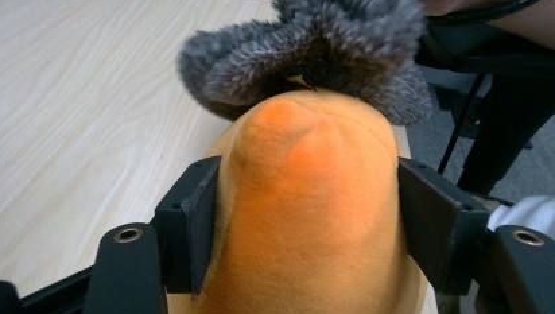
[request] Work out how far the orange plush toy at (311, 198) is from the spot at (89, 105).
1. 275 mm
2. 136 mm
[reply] 1
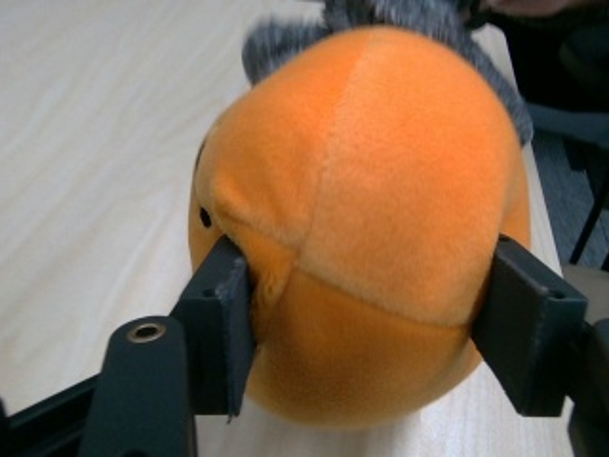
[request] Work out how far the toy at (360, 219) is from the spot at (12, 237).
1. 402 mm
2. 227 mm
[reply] 2
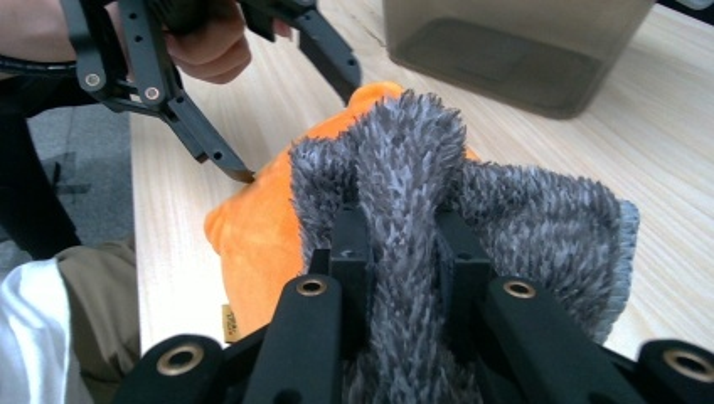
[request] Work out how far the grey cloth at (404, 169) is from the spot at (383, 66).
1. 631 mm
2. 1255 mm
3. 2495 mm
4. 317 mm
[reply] 4
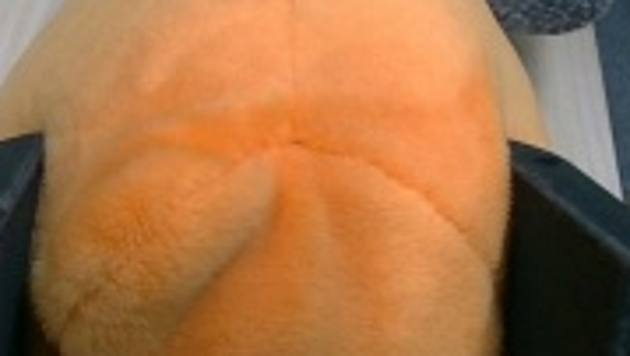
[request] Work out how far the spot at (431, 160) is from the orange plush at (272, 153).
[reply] 17 mm
